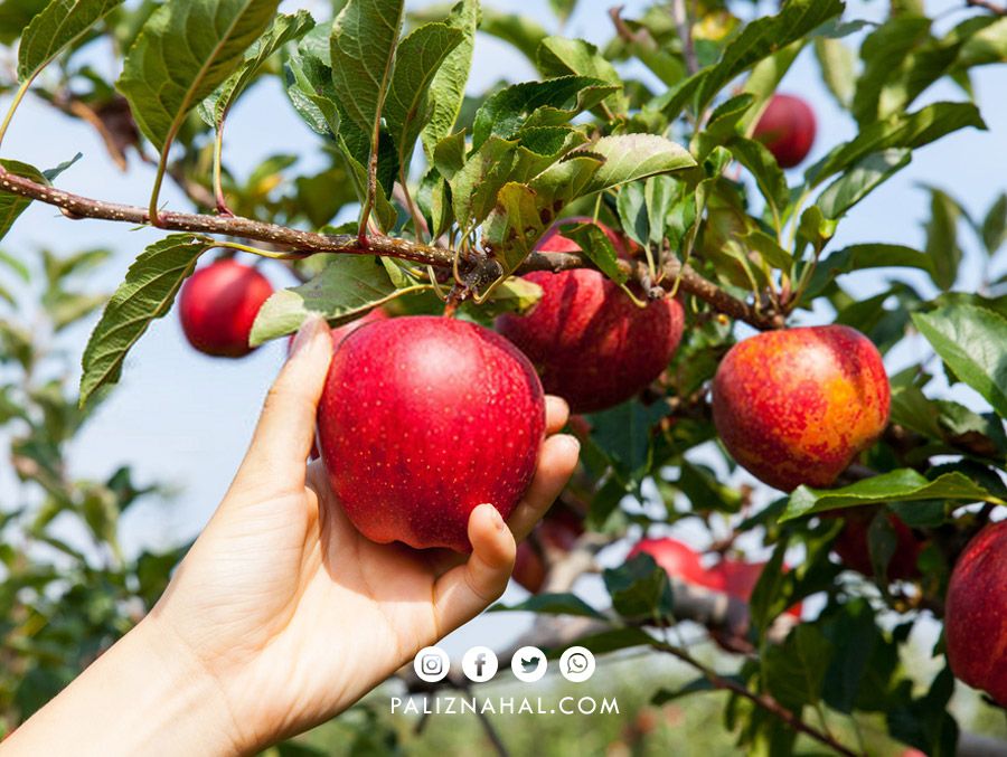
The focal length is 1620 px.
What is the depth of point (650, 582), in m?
0.749
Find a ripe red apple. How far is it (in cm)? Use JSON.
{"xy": [427, 427], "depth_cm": 53.6}
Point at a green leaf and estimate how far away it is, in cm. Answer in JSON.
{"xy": [896, 136], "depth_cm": 66.0}
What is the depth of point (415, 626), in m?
0.596
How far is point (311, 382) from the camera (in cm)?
55.9
